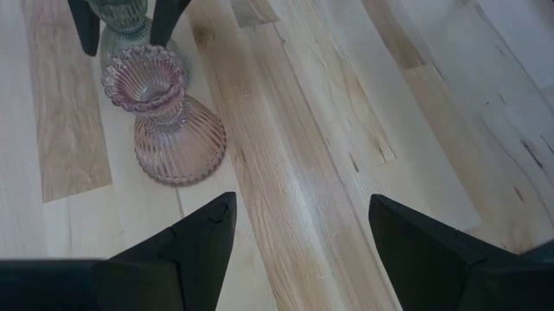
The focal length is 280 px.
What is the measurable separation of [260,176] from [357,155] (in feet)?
0.273

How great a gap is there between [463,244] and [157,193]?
0.635 feet

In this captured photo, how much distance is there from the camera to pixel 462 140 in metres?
0.250

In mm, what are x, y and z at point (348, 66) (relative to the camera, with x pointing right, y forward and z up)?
(66, 264, 86)

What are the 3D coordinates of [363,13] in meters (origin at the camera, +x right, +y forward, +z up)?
(0.089, 0.288, 0.148)

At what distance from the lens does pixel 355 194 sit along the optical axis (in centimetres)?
22.3

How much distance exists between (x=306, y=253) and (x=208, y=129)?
11.4 centimetres

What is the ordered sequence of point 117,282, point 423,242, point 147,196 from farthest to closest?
point 147,196, point 423,242, point 117,282

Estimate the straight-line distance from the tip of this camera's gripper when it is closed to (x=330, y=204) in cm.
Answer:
11.5

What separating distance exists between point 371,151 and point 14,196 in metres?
0.269

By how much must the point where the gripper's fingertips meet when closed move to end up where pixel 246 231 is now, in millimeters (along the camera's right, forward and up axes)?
(-33, 96, -36)

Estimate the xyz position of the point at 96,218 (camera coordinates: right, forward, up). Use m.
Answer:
(-0.128, 0.197, -0.044)

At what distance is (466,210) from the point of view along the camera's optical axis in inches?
9.01

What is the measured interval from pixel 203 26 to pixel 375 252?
24.6 centimetres

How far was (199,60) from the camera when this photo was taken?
0.817ft

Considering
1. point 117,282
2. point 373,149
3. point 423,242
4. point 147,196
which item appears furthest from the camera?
point 373,149

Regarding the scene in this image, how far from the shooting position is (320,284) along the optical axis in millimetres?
199

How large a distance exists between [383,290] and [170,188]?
17.3 centimetres

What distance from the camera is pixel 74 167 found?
20.8cm

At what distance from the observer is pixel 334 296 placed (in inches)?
7.76

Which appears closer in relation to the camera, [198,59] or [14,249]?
[14,249]

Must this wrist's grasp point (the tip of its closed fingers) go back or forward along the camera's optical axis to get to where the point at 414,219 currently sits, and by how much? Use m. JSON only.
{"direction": "back", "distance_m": 0.027}

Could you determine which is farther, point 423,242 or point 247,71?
point 247,71

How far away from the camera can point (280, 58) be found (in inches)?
10.19

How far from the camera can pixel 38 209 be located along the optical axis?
19.5 centimetres

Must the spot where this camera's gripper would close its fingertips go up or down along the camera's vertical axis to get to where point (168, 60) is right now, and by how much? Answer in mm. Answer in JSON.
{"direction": "up", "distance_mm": 68}
